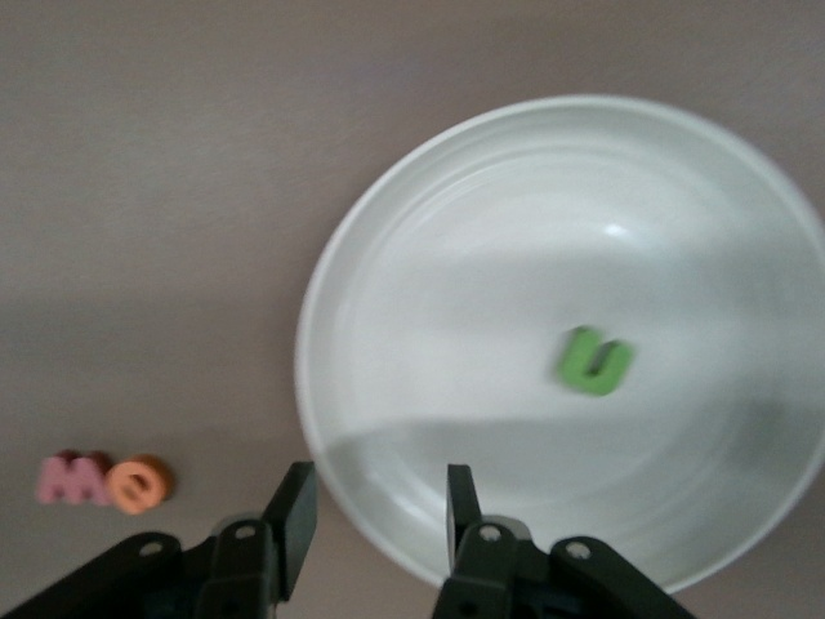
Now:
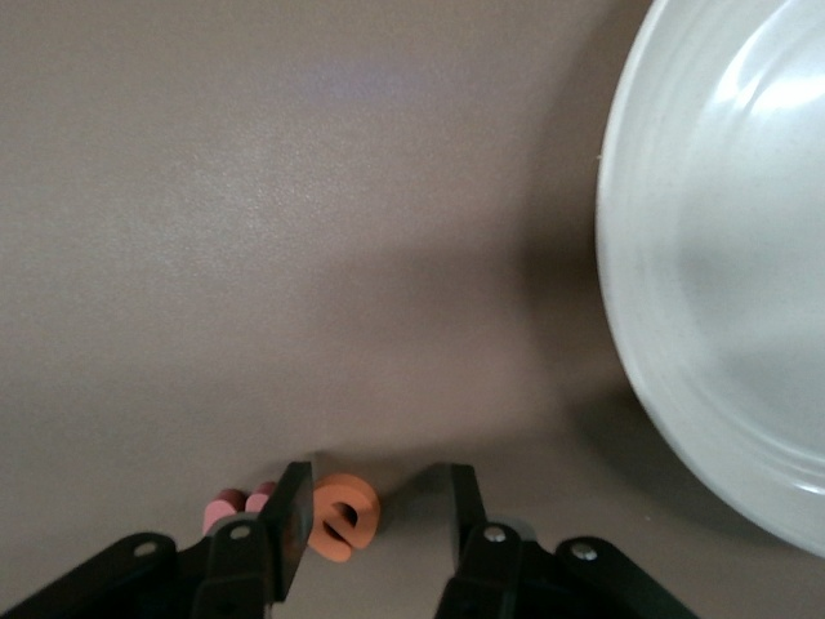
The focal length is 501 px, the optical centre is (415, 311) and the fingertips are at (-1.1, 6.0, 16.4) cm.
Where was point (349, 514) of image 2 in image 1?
[141, 483]
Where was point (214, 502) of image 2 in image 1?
[53, 458]
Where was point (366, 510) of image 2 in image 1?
[160, 482]
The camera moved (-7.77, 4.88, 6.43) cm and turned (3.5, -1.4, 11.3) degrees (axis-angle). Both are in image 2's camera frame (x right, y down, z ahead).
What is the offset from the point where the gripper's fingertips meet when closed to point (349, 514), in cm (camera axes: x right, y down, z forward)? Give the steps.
Same point in image 1: (141, 483)
Lens distortion: small
Corrected for the turn = (141, 483) rotated by (-3.5, 1.4, -11.3) degrees = (192, 566)
Shift in x = 192 - 349 = -157 px
Pixels from centre = 192 - 415 = -223 px
Depth = (focal length * move right - pixels from centre * move ahead) / shift = (501 * (-7.77) - (-223) * 6.43) / (-157) = (-3892.77 - (-1433.89)) / (-157) = -2458.88 / (-157) = 15.7 cm
Right of the camera = (x - centre x) * depth / focal length = (349 - 415) * 15.7 / 501 = -2.1 cm
Down from the camera = (y - centre y) * depth / focal length = (514 - 311) * 15.7 / 501 = 6.4 cm
Offset = (right, down, depth) - fingertips = (-2.1, 6.4, 15.7) - (-1.1, 6.0, 16.4) = (-1.0, 0.4, -0.7) cm
If I closed now, would that point be between the fingertips? yes
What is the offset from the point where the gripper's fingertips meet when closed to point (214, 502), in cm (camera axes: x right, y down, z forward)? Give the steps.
Same point in image 1: (53, 458)
Lens distortion: small
Corrected for the turn = (53, 458) rotated by (-3.5, 1.4, -11.3) degrees = (102, 557)
Shift in x = 102 - 214 = -112 px
Pixels from centre = 102 - 415 = -313 px
Depth = (focal length * move right - pixels from centre * move ahead) / shift = (501 * (-7.77) - (-313) * 6.43) / (-112) = (-3892.77 - (-2012.59)) / (-112) = -1880.18 / (-112) = 16.8 cm
Right of the camera = (x - centre x) * depth / focal length = (214 - 415) * 16.8 / 501 = -6.7 cm
Down from the camera = (y - centre y) * depth / focal length = (502 - 311) * 16.8 / 501 = 6.4 cm
Offset = (right, down, depth) - fingertips = (-6.7, 6.4, 16.8) - (-1.1, 6.0, 16.4) = (-5.6, 0.4, 0.4) cm
If I closed now, would that point be between the fingertips? no
